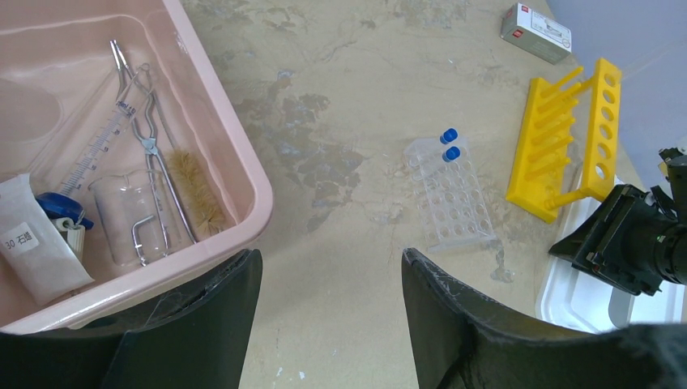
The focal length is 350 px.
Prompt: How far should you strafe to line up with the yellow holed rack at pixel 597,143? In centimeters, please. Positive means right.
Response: 31.8

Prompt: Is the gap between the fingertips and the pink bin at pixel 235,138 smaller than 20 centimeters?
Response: yes

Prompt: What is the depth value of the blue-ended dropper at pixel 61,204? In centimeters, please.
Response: 26.9

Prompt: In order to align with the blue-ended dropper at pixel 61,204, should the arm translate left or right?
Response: left

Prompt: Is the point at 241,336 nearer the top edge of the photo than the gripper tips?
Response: no

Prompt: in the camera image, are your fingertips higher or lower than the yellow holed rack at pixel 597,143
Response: lower

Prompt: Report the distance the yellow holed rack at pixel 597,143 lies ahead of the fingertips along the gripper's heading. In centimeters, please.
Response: 25.8

